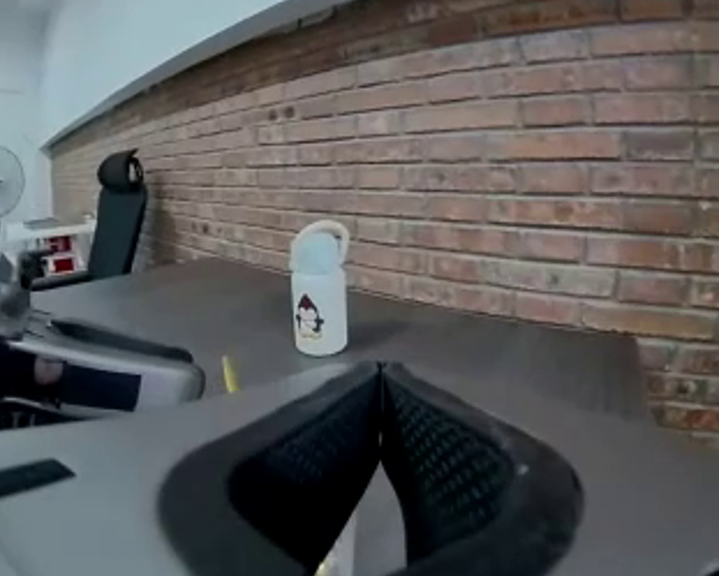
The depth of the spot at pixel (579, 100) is 448 mm.
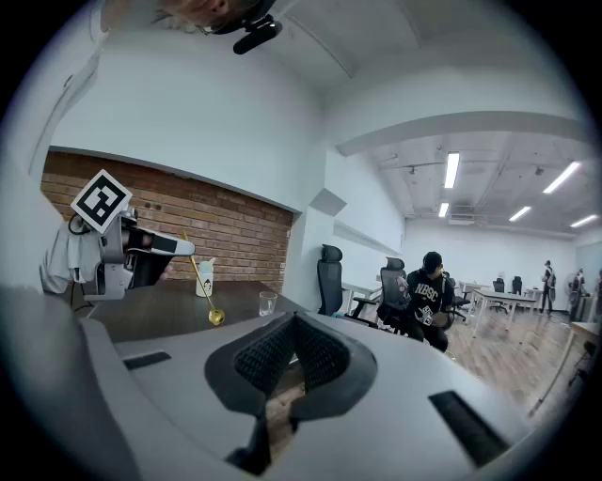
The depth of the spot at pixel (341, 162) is 1286 mm.
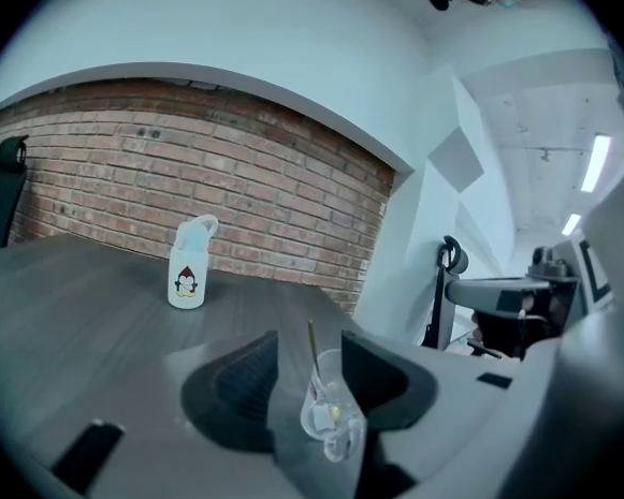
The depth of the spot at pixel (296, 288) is 628 mm.
